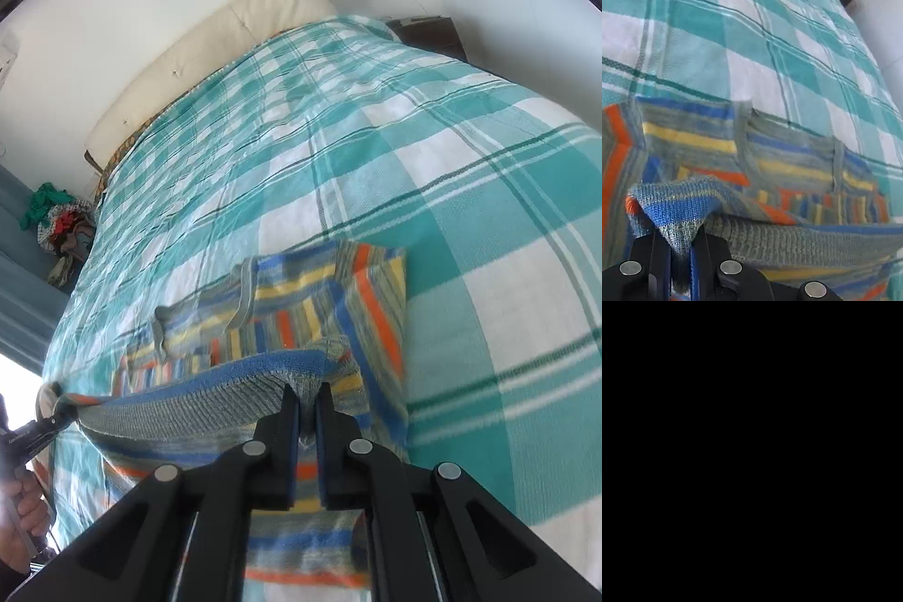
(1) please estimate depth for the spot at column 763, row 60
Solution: 34.1 cm
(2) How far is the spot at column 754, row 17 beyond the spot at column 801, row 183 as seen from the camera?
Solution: 10.3 cm
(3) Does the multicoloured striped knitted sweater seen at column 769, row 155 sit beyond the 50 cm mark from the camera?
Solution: no
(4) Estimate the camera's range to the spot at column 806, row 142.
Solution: 31.9 cm
